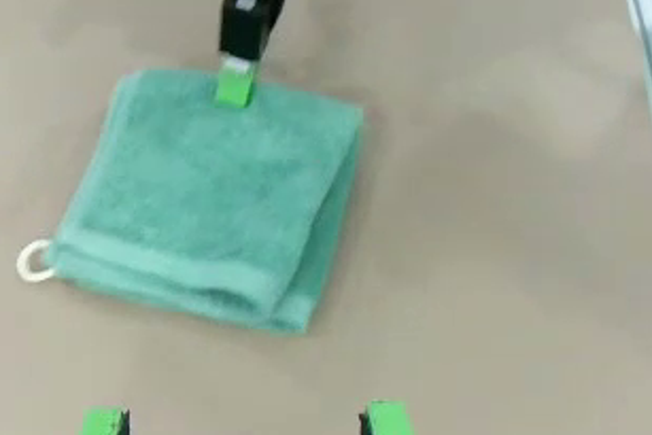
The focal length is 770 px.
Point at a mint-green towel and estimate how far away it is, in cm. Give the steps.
Pixel: (207, 206)
Endpoints: (93, 165), (340, 225)
Apparent size = sqrt((340 - 93)^2 + (225 - 165)^2) = 254 px
Physical size: about 17.3 cm
Distance = focal length * physical size / apparent size = 770 * 17.3 / 254 = 52.4 cm
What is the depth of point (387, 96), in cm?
55.5
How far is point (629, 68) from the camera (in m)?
0.550
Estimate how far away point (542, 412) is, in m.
0.442
